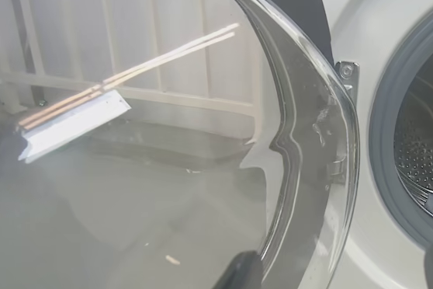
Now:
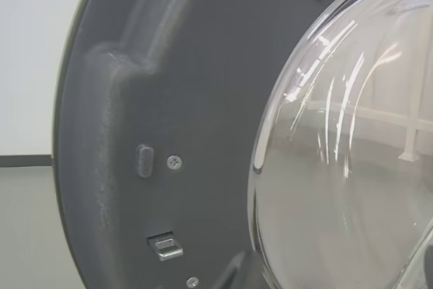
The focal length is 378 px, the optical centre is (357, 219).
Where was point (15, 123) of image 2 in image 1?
out of view
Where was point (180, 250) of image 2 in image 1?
out of view
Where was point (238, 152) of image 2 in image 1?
out of view
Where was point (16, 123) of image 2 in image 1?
out of view
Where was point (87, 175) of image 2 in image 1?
out of view
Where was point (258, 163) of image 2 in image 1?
out of view
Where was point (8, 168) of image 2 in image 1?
out of view
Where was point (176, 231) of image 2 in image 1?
out of view
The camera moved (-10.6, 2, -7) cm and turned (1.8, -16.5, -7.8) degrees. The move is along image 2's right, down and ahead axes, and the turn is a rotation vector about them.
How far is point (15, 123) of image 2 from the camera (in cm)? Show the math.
Match in image 1: out of view, so can't triangulate
Estimated depth ≈ 126.4 cm
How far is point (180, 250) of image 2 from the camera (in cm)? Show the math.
Match in image 1: out of view, so can't triangulate
Estimated depth ≈ 20.6 cm
